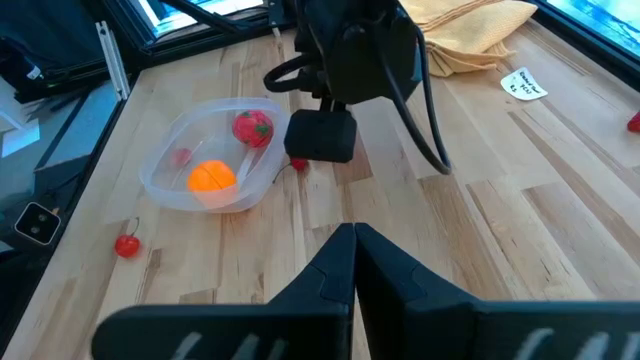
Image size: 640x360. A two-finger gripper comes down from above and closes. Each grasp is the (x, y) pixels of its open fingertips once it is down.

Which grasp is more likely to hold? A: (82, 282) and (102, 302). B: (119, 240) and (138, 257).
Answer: B

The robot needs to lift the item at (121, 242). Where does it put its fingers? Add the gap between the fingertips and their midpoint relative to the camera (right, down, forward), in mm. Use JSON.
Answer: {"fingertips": [[114, 264], [145, 232]], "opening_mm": 45, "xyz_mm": [-223, 76, 369]}

